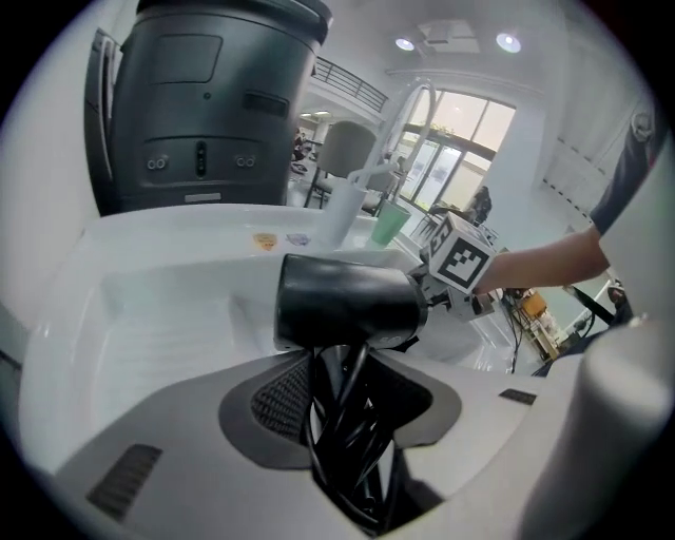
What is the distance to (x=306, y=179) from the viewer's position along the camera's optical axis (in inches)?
107.25

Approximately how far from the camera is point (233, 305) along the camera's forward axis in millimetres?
208

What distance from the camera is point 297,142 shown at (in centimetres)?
299.4

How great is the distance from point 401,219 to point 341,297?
0.292m

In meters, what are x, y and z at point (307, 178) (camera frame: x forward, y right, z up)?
(2.771, -0.539, 1.779)

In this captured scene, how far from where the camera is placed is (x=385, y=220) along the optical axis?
1.114 feet

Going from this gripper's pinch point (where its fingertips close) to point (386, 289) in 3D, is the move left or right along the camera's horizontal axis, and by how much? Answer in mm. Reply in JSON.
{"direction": "right", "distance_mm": 27}

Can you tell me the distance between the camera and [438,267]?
178 mm

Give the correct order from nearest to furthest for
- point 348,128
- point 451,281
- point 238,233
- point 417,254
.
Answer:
point 451,281 < point 238,233 < point 417,254 < point 348,128

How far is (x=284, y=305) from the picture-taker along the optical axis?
0.096m

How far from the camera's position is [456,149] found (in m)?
3.282

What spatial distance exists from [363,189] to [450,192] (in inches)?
206.40

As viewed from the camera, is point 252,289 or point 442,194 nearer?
point 252,289

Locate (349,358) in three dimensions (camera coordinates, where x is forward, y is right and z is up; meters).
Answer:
(0.099, 0.009, -0.058)

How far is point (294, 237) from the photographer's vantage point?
266mm

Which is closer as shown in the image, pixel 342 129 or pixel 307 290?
pixel 307 290

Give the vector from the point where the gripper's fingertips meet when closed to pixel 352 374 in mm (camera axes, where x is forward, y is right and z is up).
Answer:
(-18, 3, -13)

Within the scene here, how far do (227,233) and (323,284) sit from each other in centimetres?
20.4

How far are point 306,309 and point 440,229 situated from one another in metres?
0.222

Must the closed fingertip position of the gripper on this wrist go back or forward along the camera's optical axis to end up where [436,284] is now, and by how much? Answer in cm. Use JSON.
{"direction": "forward", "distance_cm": 9.8}

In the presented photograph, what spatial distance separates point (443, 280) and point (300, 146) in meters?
4.103

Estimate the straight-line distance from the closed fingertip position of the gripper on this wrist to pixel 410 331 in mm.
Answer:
49

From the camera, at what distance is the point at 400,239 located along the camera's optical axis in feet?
1.375

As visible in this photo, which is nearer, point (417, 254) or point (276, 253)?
point (276, 253)

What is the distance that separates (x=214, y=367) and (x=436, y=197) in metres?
5.603

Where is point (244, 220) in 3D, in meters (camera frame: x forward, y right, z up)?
(0.236, -0.151, 0.084)

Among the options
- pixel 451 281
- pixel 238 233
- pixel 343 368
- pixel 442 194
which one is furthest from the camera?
pixel 442 194
